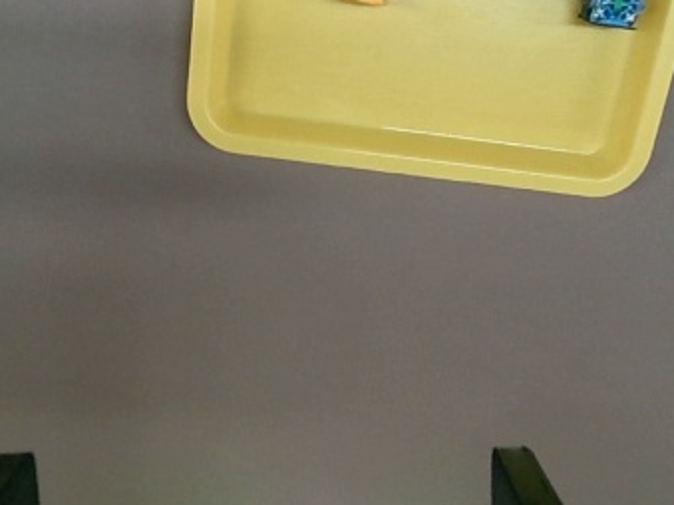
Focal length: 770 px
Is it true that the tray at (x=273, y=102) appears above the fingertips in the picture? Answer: Yes
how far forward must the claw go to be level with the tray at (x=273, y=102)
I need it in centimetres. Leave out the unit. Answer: 41.6
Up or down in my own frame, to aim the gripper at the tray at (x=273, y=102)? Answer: up
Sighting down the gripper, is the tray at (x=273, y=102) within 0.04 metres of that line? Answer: No
